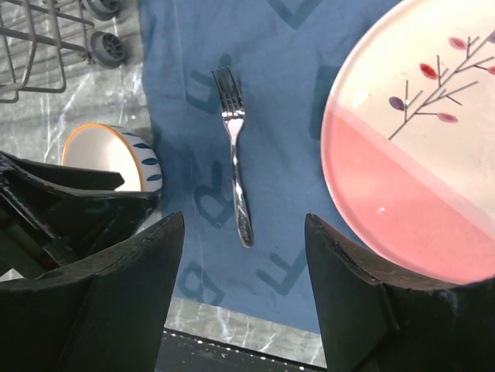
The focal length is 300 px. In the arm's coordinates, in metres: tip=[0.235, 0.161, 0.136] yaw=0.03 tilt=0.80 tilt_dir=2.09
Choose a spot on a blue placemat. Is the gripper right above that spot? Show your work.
Blue placemat: at (286, 48)
Spot straight below the gripper: (311, 182)
Gap right in the picture ~ -0.024 m
Gap up in the picture ~ 0.108 m
Picture right, in the arm's axes = (cos(yaw), sin(yaw)) = (cos(0.03), sin(0.03)) = (1.000, 0.030)
Picture up, in the arm's axes = (-sin(yaw), cos(yaw)) = (-0.030, 1.000)
Move = gap right * picture right + gap up * picture up = -0.024 * (1.000, 0.030) + 0.108 * (-0.030, 1.000) = (-0.027, 0.107) m
Target = tip + move = (0.235, 0.161) + (-0.027, 0.107) = (0.208, 0.268) m
Distance to move = sqrt((-0.027)**2 + 0.107**2) = 0.110 m
Lined up (within 0.02 m)? 0.110 >= 0.02, so no
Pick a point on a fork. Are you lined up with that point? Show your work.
Fork: at (229, 92)
Spot straight below the gripper: (311, 182)
Gap right in the picture ~ -0.077 m
Gap up in the picture ~ 0.075 m
Picture right, in the arm's axes = (cos(yaw), sin(yaw)) = (cos(0.03), sin(0.03)) = (1.000, 0.030)
Picture up, in the arm's axes = (-sin(yaw), cos(yaw)) = (-0.030, 1.000)
Move = gap right * picture right + gap up * picture up = -0.077 * (1.000, 0.030) + 0.075 * (-0.030, 1.000) = (-0.079, 0.073) m
Target = tip + move = (0.235, 0.161) + (-0.079, 0.073) = (0.156, 0.234) m
Distance to move = sqrt((-0.079)**2 + 0.073**2) = 0.108 m
Lined up (within 0.02 m)? 0.108 >= 0.02, so no
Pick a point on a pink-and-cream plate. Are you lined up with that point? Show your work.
Pink-and-cream plate: at (407, 131)
Spot straight below the gripper: (311, 182)
Gap right in the picture ~ 0.069 m
Gap up in the picture ~ 0.042 m
Picture right, in the arm's axes = (cos(yaw), sin(yaw)) = (cos(0.03), sin(0.03)) = (1.000, 0.030)
Picture up, in the arm's axes = (-sin(yaw), cos(yaw)) = (-0.030, 1.000)
Move = gap right * picture right + gap up * picture up = 0.069 * (1.000, 0.030) + 0.042 * (-0.030, 1.000) = (0.068, 0.044) m
Target = tip + move = (0.235, 0.161) + (0.068, 0.044) = (0.303, 0.205) m
Distance to move = sqrt(0.068**2 + 0.044**2) = 0.081 m
Lined up (within 0.02 m)? 0.081 >= 0.02, so no
